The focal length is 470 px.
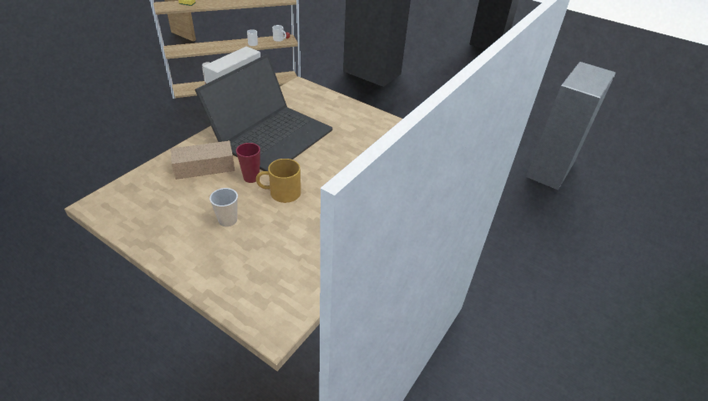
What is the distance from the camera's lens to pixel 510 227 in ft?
8.069

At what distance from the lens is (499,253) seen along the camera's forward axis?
2.321 metres

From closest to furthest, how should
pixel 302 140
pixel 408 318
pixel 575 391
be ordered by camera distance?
pixel 408 318 → pixel 302 140 → pixel 575 391

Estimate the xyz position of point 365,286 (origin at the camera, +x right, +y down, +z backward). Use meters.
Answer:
(0.019, 0.142, -0.772)

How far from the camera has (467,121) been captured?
86.1cm

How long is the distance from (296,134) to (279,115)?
130mm

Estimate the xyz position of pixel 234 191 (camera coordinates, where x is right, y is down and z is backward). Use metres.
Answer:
(-0.311, -0.023, -1.219)

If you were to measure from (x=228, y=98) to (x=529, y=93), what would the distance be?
2.928 feet

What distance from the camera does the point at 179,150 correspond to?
137.3 centimetres

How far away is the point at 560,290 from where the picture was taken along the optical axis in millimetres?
2171

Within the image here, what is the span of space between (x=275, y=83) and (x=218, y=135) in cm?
29.4

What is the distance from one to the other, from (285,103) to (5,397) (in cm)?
145.4

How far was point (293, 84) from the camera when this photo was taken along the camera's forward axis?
1.811 m

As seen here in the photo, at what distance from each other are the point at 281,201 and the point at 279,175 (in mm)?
84

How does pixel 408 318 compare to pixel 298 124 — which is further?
pixel 298 124

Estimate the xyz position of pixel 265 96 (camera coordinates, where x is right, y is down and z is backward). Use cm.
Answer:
(-30.0, -35.1, -158.8)

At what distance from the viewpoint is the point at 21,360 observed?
70.39 inches

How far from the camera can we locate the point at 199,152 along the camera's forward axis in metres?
1.373

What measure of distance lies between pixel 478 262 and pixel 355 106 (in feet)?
3.402

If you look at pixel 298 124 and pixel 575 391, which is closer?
pixel 298 124

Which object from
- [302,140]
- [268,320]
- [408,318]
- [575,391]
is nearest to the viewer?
[268,320]

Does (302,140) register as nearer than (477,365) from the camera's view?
Yes

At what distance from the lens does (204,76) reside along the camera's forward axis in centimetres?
270.3
